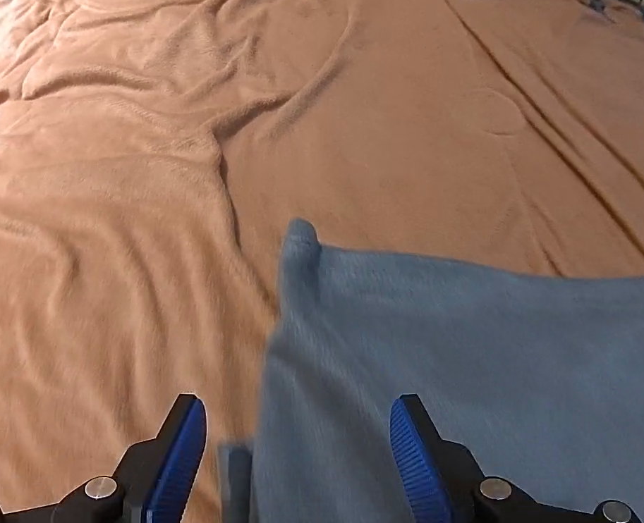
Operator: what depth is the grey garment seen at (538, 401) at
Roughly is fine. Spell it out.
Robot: Fifteen centimetres
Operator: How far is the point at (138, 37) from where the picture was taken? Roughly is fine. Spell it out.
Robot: Thirty centimetres
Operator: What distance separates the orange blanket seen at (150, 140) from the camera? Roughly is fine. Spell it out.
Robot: Twenty-four centimetres
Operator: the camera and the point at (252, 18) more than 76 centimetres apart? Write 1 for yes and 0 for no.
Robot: 0
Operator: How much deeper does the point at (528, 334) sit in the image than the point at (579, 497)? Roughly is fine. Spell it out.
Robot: Four centimetres
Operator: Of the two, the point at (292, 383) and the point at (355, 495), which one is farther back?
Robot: The point at (292, 383)
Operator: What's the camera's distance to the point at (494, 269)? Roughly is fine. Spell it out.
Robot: Nineteen centimetres
